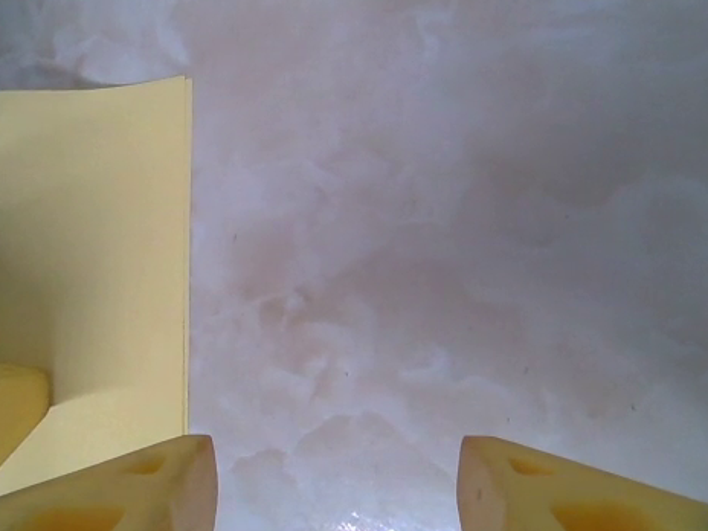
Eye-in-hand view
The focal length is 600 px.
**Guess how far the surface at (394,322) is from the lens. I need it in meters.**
Depth: 0.140 meters.

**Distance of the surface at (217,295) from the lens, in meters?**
Looks like 0.169 meters.

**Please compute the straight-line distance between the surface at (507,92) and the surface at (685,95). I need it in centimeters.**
My estimate is 3.3 centimeters.

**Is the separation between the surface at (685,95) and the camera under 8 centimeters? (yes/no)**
no

